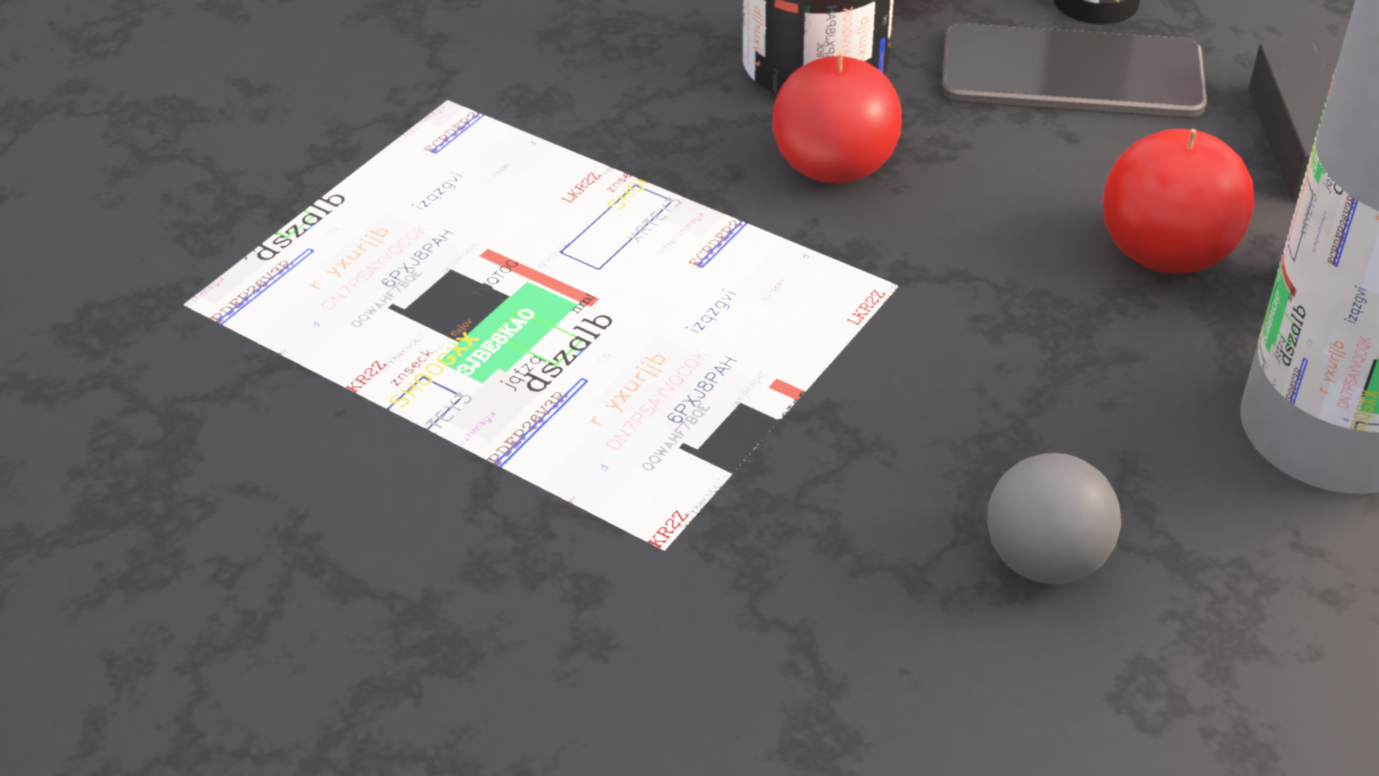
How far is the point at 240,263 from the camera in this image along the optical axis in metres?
0.934

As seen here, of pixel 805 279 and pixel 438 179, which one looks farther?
pixel 438 179

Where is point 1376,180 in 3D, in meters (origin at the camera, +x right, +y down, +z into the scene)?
(0.269, -0.081, 0.700)

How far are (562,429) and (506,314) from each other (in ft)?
0.287

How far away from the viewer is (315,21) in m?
1.096

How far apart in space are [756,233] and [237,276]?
27.1cm

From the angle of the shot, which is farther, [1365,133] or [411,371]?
[411,371]

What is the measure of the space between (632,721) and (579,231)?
0.312m

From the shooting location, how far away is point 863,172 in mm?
951

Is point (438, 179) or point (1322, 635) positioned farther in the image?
point (438, 179)

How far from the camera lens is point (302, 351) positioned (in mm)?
886

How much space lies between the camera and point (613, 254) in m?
0.934

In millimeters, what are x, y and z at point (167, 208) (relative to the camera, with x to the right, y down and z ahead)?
(-282, -97, 968)

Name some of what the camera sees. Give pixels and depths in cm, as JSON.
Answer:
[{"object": "ball", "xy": [1054, 518], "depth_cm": 73.6}]

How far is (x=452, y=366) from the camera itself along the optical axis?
876 millimetres

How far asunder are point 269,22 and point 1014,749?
0.656m

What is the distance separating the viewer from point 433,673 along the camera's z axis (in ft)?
2.446

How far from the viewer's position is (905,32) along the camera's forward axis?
3.531ft
